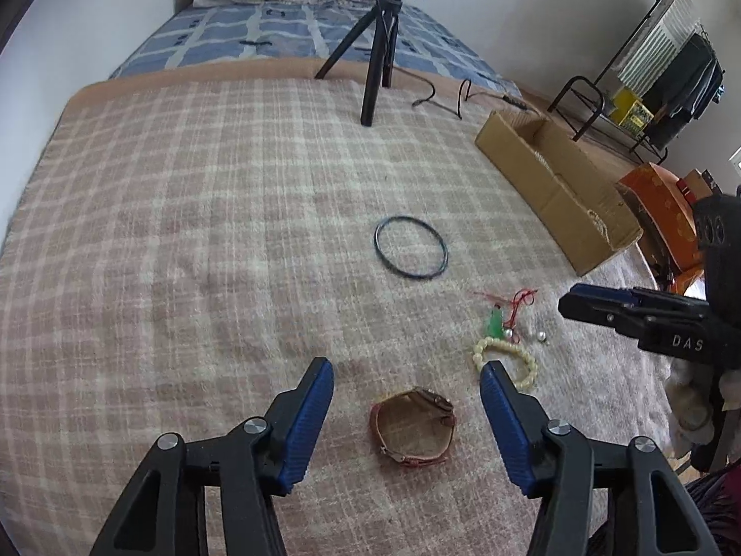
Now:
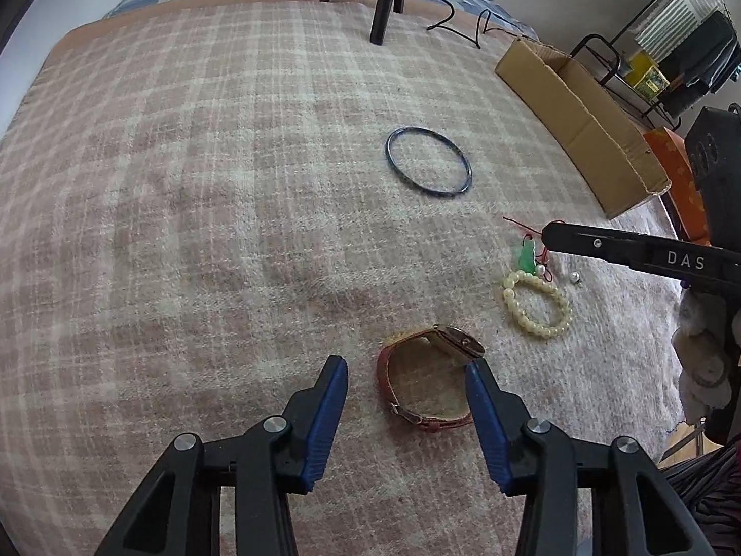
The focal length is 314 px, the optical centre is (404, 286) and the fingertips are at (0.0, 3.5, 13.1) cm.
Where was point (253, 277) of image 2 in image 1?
[272, 351]
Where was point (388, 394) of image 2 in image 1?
[378, 439]
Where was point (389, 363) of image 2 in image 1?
[378, 416]
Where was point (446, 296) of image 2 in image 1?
[424, 362]
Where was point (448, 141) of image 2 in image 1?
[428, 226]
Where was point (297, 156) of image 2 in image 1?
[302, 249]
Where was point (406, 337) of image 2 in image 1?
[392, 396]
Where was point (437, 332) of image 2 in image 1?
[415, 392]
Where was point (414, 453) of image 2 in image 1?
[400, 485]
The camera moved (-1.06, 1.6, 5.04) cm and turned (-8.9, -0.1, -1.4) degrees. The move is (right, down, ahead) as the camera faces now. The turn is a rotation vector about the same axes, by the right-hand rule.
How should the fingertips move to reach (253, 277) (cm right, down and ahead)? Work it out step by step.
Match in image 1: (272, 351)
Lens distortion: small
Without the rotation = (272, 351) rotated by (8.9, 0.1, 1.4) degrees = (274, 298)
Shift in x = 274 − 253 = 21 px
Pixels from centre = 274 − 404 = -130 px
Depth = (focal length × move right − pixels from centre × move ahead) / shift = (314 × (-1.06) − (-130) × 5.04) / 21 = (-332.84 − (-655.2)) / 21 = 322.36 / 21 = 15.4 cm
Right of the camera ≈ -8.1 cm
Down from the camera ≈ -0.5 cm
Offset = (right, down, depth) − fingertips = (-8.1, -0.5, 15.4) − (0.0, 3.5, 13.1) = (-8.1, -4.0, 2.3) cm
Is that point where the fingertips would close? no
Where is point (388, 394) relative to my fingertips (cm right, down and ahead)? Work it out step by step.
Match in image 1: (378, 439)
Lens distortion: too large to triangulate
Depth by eye ≈ 15.1 cm
Right of the camera ≈ -0.8 cm
Down from the camera ≈ 5.5 cm
Offset = (right, down, depth) − fingertips = (-0.8, 5.5, 15.1) − (0.0, 3.5, 13.1) = (-0.8, 2.0, 2.0) cm
Is that point where the fingertips would close? no
